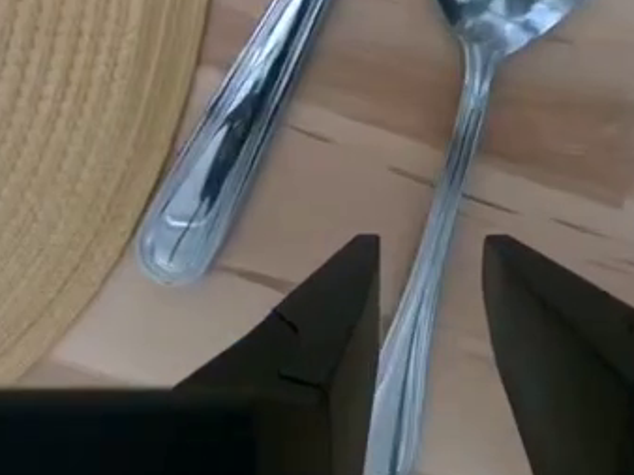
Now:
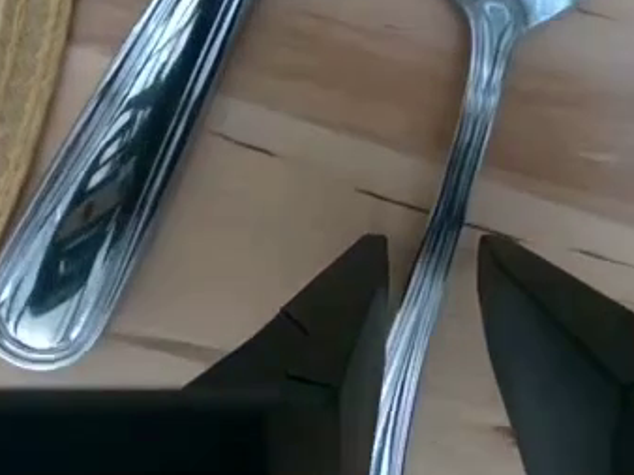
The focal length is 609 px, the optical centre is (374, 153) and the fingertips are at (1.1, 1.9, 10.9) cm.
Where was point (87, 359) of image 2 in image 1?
[199, 283]
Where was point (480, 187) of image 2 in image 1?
[474, 170]
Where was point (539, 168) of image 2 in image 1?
[521, 156]
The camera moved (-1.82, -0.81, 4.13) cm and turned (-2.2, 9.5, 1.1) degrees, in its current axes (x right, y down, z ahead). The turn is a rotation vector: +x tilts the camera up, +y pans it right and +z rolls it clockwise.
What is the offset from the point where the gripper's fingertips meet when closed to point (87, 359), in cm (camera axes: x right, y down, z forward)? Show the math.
In image 1: (199, 283)
Lens distortion: small
With the camera's turn undone = (199, 283) rotated by (2.2, -9.5, -1.1) degrees = (88, 271)
Shift in y = 271 − 359 = -88 px
Pixels from centre = 271 − 153 = 118 px
Depth = (focal length × move down − pixels from centre × move ahead) ÷ shift = (609 × (-0.81) − 118 × 4.13) ÷ (-88) = (-493.29 − 487.34) ÷ (-88) = -980.63 ÷ (-88) = 11.1 cm
Right of the camera = (x − centre x) × depth ÷ focal length = (87 − 374) × 11.1 ÷ 609 = -5.2 cm
Down from the camera = (y − centre y) × depth ÷ focal length = (359 − 153) × 11.1 ÷ 609 = 3.8 cm
From the fingertips = (right, down, depth) − fingertips = (-5.2, 3.8, 11.1) − (1.1, 1.9, 10.9) = (-6.3, 1.9, 0.2) cm
Would the fingertips close on that exact spot? no
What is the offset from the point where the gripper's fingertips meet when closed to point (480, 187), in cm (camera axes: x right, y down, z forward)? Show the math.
In image 1: (474, 170)
Lens distortion: small
With the camera's turn undone = (474, 170) rotated by (2.2, -9.5, -1.1) degrees = (372, 146)
Shift in x = 372 − 480 = -108 px
Pixels from centre = 372 − 374 = -2 px
Depth = (focal length × move right − pixels from centre × move ahead) ÷ shift = (609 × (-1.82) − (-2) × 4.13) ÷ (-108) = (-1108.38 − (-8.26)) ÷ (-108) = -1100.12 ÷ (-108) = 10.2 cm
Right of the camera = (x − centre x) × depth ÷ focal length = (480 − 374) × 10.2 ÷ 609 = 1.8 cm
Down from the camera = (y − centre y) × depth ÷ focal length = (187 − 153) × 10.2 ÷ 609 = 0.6 cm
From the fingertips = (right, down, depth) − fingertips = (1.8, 0.6, 10.2) − (1.1, 1.9, 10.9) = (0.7, -1.3, -0.7) cm
Would the fingertips close on that exact spot? maybe
